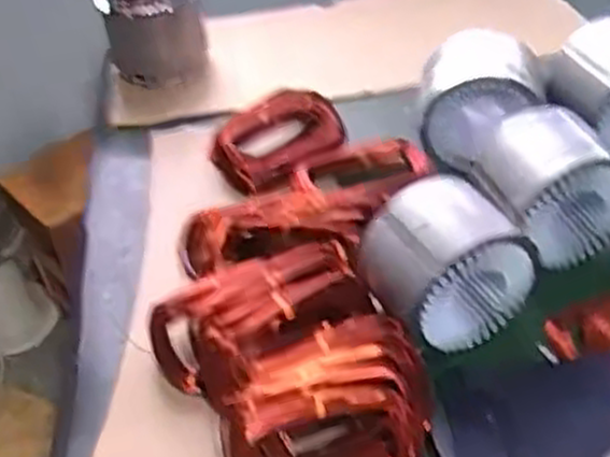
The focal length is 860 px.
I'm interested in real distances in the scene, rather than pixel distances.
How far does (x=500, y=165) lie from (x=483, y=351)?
8.51 inches

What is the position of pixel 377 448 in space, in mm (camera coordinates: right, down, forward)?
(68, 209, 812)

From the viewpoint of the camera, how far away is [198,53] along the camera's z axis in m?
1.31

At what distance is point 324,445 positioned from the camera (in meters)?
0.84

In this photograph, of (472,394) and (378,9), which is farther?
(378,9)

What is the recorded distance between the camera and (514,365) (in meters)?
0.91

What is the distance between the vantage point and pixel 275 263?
93.4cm

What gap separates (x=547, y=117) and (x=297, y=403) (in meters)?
0.43

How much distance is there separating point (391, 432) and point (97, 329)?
0.37 m

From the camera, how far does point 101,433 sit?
85.3 cm

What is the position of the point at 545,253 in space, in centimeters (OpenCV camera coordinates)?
(26.9, 2.8, 97.7)

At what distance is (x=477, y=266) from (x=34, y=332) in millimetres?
1368

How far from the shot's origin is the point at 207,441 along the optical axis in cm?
83.7

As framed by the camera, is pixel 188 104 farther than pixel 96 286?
Yes

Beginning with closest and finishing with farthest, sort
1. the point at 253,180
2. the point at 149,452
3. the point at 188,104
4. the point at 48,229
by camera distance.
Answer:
the point at 149,452 < the point at 253,180 < the point at 188,104 < the point at 48,229

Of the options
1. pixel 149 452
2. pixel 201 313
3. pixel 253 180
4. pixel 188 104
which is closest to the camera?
pixel 149 452

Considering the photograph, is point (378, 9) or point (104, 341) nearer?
point (104, 341)

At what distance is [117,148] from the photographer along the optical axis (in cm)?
122.9

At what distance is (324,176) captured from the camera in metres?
1.19

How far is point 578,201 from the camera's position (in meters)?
0.95

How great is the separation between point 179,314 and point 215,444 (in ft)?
0.56

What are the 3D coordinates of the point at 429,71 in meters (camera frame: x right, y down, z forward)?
(0.161, -0.204, 1.124)

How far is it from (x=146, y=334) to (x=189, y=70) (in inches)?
20.45
